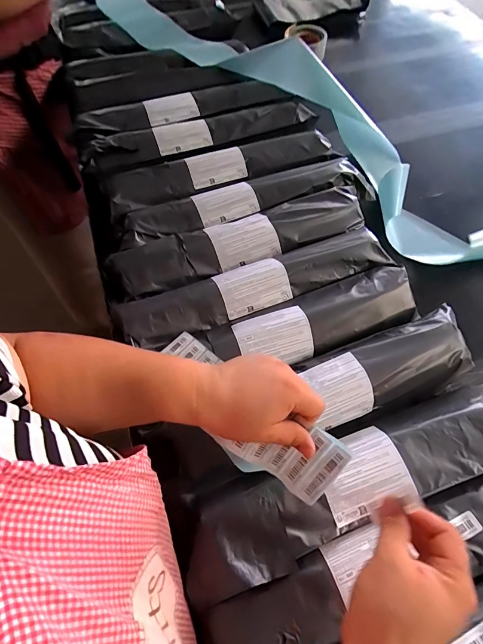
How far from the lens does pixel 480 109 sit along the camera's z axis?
84.0 cm

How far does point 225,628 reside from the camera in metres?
0.329

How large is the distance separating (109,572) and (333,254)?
1.496 feet

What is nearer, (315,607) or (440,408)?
(315,607)

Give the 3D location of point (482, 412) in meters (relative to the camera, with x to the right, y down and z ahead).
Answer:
(0.294, 0.111, 0.429)

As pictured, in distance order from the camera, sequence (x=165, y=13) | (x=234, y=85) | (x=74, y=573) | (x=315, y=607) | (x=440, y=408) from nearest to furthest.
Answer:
(x=74, y=573)
(x=315, y=607)
(x=440, y=408)
(x=234, y=85)
(x=165, y=13)

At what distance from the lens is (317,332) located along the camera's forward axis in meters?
0.476

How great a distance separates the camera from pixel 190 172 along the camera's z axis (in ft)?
1.960

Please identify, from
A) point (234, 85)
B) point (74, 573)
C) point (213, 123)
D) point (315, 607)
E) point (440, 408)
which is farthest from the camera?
point (234, 85)

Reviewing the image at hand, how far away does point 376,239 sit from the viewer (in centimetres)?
54.7

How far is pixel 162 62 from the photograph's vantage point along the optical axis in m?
0.771

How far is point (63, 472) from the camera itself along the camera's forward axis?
21.6 cm

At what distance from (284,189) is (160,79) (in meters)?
0.436

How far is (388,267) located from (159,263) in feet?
1.121

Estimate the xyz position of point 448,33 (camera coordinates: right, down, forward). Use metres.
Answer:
(0.615, -0.859, 1.045)

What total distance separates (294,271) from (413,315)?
0.615 ft

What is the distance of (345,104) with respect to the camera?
2.412ft

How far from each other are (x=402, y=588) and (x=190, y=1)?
1.279 meters

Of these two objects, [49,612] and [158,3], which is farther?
[158,3]

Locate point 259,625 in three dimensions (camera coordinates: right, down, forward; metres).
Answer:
(0.017, 0.285, 0.330)

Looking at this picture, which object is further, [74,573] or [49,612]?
[74,573]

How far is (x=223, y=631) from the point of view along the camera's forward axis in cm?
32.7

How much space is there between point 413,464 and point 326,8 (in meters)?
1.232
